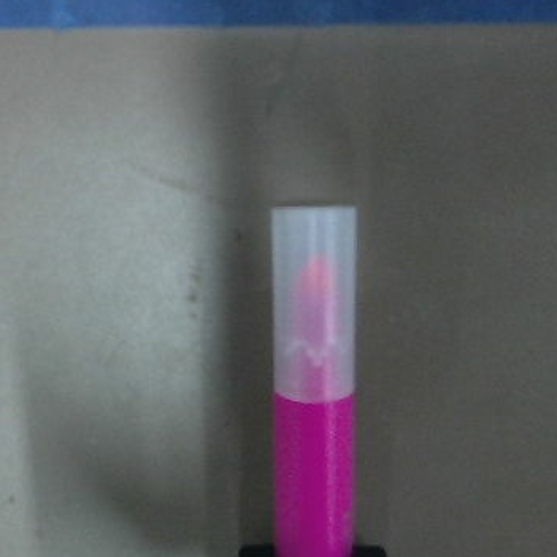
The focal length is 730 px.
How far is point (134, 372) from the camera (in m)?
0.154
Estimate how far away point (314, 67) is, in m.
0.141
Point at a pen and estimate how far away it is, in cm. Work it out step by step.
Location: (311, 238)
Opposite edges: (275, 457), (351, 457)
Span in the image = 351 - 275 = 76 px
Actual span: about 1.5 cm
Distance from the camera = focal length * actual span / span in the image = 730 * 1.5 / 76 = 14.4 cm
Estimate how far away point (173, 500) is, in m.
0.160
